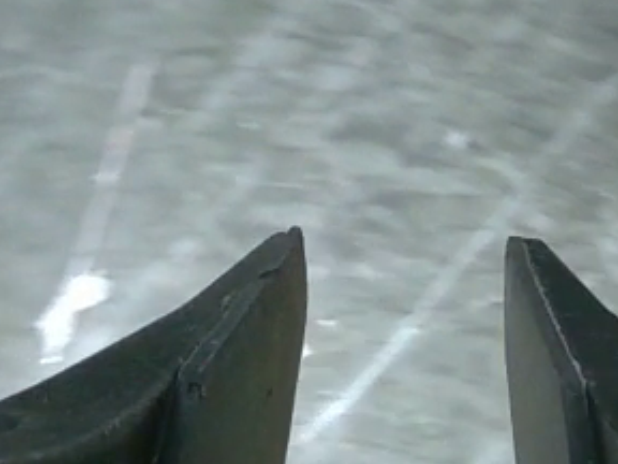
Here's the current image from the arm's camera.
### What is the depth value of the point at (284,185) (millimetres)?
approx. 337 mm

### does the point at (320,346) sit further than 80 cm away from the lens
no

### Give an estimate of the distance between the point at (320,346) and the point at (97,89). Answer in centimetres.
approx. 12.3 cm

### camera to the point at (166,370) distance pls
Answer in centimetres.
approx. 9.3 cm

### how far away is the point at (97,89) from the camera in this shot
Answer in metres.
approx. 0.348 m

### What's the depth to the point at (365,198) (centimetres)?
approx. 33.2 cm

